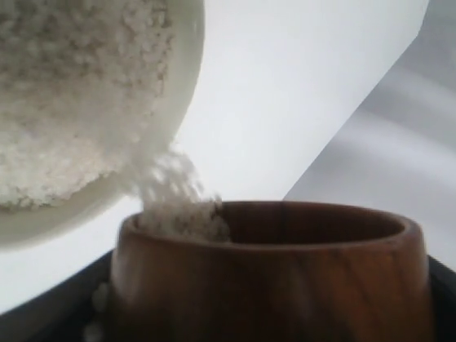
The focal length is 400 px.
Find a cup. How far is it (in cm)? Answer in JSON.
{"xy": [269, 295], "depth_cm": 6.8}
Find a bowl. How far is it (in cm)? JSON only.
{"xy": [169, 99], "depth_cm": 17.9}
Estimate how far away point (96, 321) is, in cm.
8.9
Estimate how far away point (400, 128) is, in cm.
67.9
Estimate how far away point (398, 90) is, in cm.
71.4
